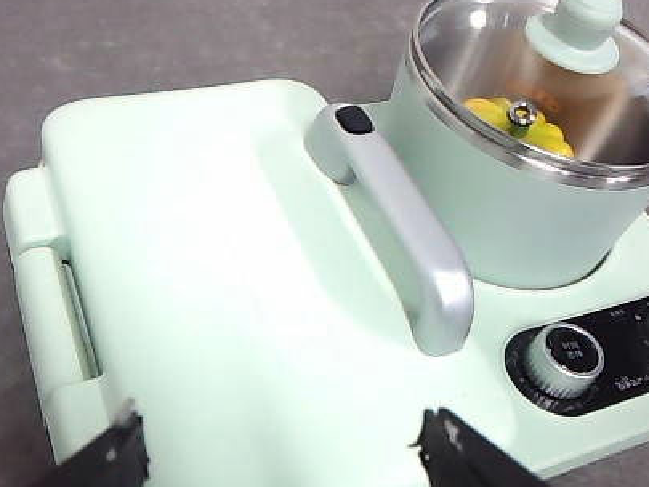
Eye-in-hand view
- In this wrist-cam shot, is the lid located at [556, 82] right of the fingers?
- yes
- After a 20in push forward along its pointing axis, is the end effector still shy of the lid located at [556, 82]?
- no
